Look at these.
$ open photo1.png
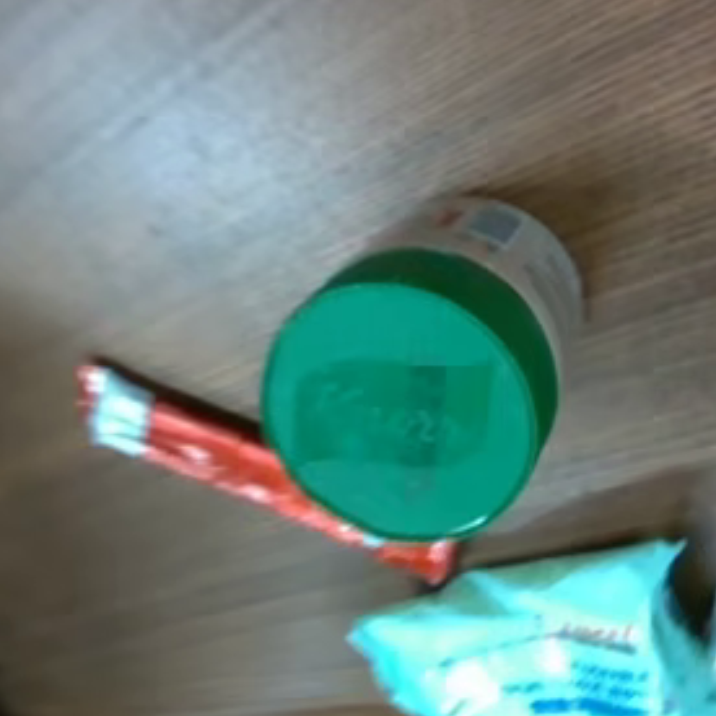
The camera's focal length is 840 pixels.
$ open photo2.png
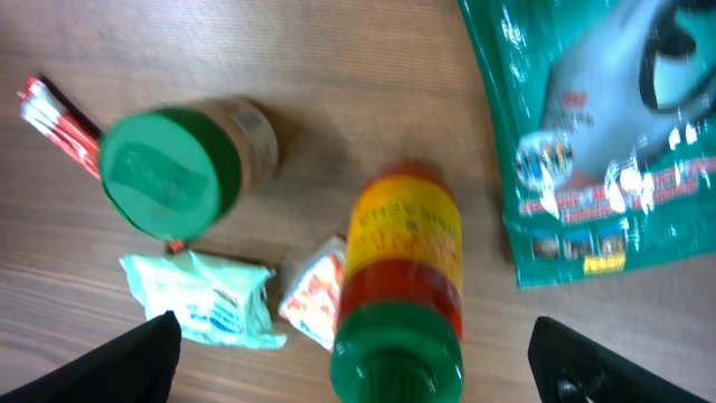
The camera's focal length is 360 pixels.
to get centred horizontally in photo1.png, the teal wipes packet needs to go left.
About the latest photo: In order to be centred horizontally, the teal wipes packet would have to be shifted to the right.
